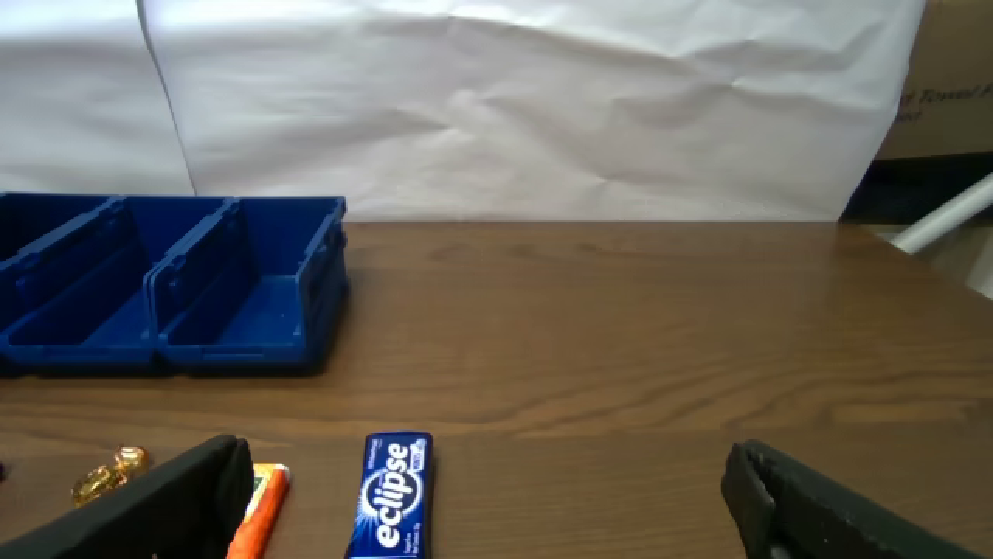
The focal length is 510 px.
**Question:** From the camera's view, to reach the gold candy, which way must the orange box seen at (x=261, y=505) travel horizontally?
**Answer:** left

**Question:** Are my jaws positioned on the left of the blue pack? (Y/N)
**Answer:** N

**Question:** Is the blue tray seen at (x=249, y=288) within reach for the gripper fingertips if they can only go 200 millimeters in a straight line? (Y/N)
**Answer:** N

